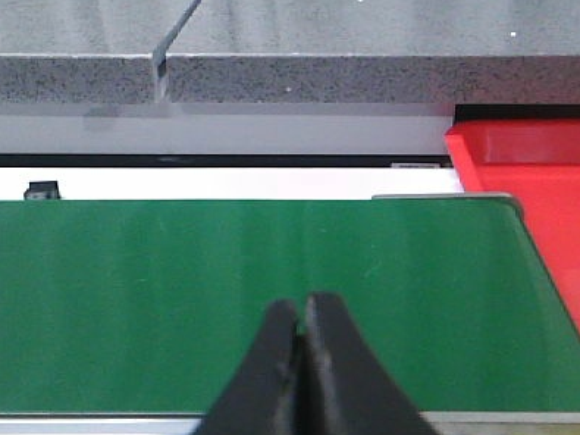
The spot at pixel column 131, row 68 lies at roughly 0.522 meters from the camera.
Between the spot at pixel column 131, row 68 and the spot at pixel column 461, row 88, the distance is 0.241 meters.
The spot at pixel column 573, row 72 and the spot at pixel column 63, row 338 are 0.391 meters apart.
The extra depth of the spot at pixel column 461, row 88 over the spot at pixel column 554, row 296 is 0.207 meters.
